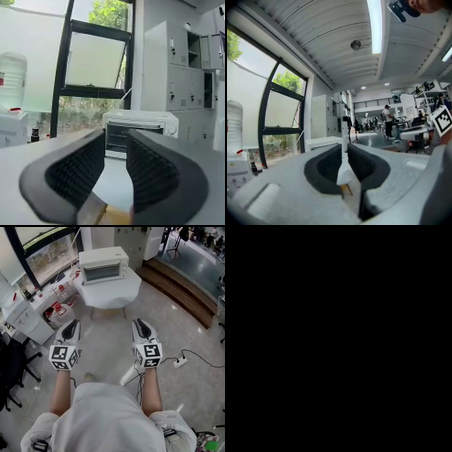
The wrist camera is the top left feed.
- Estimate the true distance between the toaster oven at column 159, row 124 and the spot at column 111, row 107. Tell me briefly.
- ~3.8 ft
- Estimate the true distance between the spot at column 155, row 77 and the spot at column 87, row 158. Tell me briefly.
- ~4.4 ft
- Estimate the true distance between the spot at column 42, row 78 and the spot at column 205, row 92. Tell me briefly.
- ~6.1 ft
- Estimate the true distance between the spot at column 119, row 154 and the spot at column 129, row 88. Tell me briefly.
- ~3.7 ft
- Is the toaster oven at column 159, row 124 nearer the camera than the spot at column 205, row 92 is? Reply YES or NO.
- YES.
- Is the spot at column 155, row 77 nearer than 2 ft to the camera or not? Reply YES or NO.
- NO.
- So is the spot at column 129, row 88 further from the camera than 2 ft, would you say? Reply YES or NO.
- YES.
